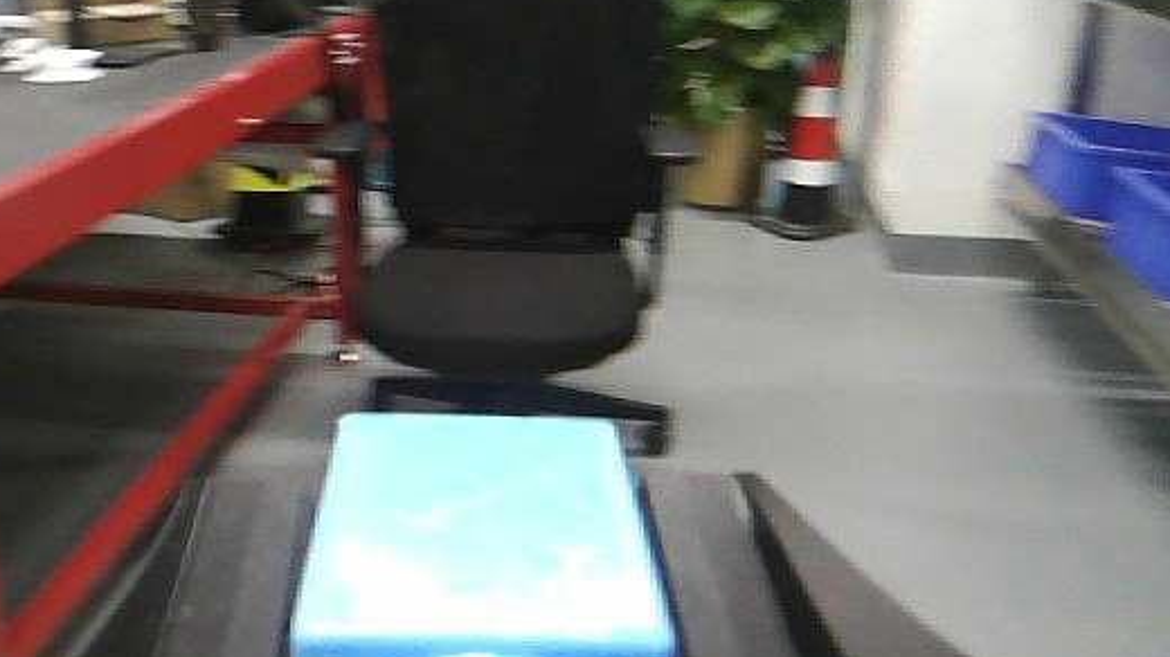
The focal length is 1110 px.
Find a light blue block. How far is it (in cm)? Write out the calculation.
Location: (480, 538)
Opposite edges: (293, 623), (669, 623)
Span in the image = 669 - 293 = 376 px
Actual span ≈ 2.9 cm
Depth = focal length * actual span / span in the image = 1110 * 2.9 / 376 = 8.6 cm
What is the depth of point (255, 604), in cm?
9.1
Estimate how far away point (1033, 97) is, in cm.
265.7
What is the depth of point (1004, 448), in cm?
208.2
